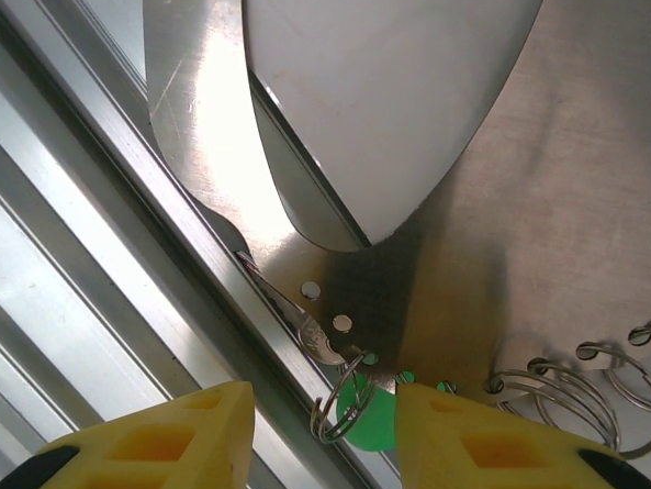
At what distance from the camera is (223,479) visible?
6.9 cm

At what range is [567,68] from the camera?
0.077 metres

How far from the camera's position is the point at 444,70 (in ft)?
0.259

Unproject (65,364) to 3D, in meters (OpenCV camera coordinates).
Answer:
(-0.066, 0.030, 0.107)

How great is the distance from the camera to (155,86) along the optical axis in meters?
0.085

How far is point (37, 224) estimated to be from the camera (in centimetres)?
9.8

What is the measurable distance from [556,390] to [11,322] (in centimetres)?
13.0

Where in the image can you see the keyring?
(596, 401)

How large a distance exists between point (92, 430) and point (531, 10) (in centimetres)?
10.2

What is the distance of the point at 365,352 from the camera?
9.4 centimetres

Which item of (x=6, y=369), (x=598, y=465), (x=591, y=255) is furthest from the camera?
(x=6, y=369)

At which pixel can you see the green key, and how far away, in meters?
(370, 420), 0.101 meters

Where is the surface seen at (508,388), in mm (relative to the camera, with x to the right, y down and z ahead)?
(39, 31, 92)

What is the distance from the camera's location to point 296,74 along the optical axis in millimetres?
82

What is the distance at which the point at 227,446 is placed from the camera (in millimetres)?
72

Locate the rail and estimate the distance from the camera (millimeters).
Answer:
[69, 271], 100 millimeters

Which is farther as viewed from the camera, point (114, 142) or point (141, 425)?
point (114, 142)

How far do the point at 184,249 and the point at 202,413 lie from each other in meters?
0.044

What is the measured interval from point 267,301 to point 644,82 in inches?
3.51

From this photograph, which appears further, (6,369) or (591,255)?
(6,369)
